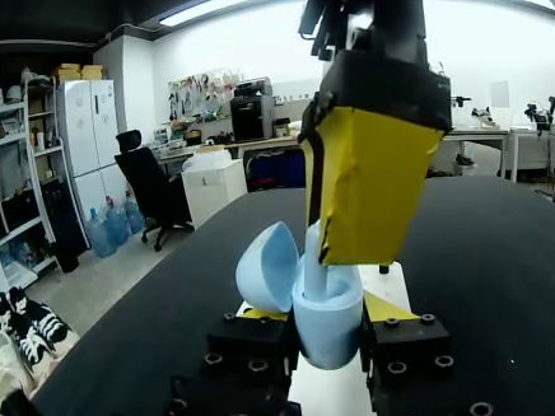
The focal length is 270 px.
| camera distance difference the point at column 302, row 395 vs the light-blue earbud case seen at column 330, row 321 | 0.2 feet. |
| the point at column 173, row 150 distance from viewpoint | 10.4 feet. |
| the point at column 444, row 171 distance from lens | 8.5 feet. |
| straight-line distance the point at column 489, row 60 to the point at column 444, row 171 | 4.9 feet. |
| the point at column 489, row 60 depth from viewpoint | 6.5 feet. |
